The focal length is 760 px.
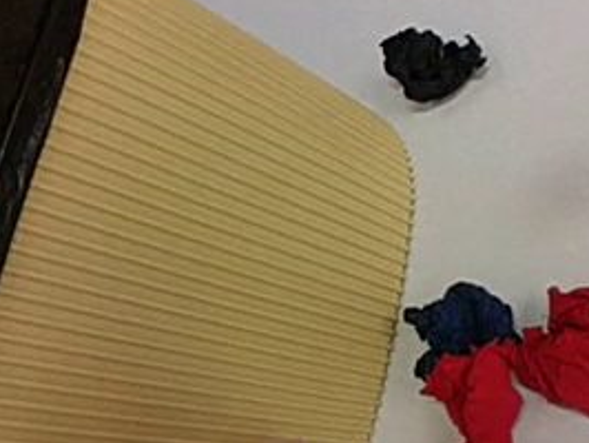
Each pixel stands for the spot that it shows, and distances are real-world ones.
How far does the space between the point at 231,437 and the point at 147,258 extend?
0.064 meters

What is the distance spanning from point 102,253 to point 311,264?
76 millimetres

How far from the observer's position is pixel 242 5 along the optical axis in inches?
17.37

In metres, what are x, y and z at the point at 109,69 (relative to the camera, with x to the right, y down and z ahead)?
(-0.049, -0.041, 0.194)

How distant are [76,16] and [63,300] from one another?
7.3cm

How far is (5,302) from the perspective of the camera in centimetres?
17.1

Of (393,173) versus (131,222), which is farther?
(393,173)

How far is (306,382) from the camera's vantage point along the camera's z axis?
242 mm

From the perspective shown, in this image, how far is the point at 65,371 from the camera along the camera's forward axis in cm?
18.3

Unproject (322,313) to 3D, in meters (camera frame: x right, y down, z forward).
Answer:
(0.009, 0.030, 0.246)

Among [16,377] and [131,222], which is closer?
[16,377]

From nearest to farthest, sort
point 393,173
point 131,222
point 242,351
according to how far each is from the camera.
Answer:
1. point 131,222
2. point 242,351
3. point 393,173

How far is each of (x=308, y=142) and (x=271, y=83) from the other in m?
0.023

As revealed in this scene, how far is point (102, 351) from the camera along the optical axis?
0.191m

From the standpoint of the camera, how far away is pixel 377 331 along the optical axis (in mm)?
264

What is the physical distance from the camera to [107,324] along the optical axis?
0.192 meters

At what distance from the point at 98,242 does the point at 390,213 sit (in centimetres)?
11.9

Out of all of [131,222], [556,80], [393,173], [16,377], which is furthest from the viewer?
[393,173]

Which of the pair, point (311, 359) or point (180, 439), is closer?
point (180, 439)

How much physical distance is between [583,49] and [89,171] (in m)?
0.166

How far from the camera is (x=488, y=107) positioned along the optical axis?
26.8 centimetres

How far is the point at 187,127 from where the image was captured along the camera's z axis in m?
0.211

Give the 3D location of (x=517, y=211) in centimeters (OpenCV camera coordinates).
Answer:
(7.4, -0.4, 24.5)
